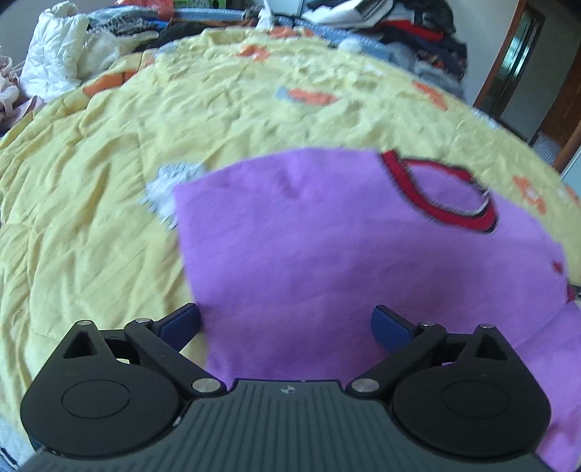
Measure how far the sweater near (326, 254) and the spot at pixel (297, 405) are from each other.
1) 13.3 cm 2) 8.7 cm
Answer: 1)
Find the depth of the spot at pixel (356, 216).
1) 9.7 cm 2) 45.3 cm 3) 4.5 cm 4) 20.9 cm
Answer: 4)
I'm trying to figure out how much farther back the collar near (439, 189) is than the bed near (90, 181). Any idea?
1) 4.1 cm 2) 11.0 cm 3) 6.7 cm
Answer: 3)
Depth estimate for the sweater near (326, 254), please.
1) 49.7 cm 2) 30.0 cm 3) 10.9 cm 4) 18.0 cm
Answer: 4)
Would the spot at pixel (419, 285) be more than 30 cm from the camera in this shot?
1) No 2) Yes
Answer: 1)
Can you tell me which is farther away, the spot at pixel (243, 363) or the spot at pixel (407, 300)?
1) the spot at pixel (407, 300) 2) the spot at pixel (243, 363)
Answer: 1)
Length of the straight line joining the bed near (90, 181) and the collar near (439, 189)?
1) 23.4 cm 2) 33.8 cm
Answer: 2)
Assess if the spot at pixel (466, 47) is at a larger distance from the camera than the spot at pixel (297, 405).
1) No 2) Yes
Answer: 2)
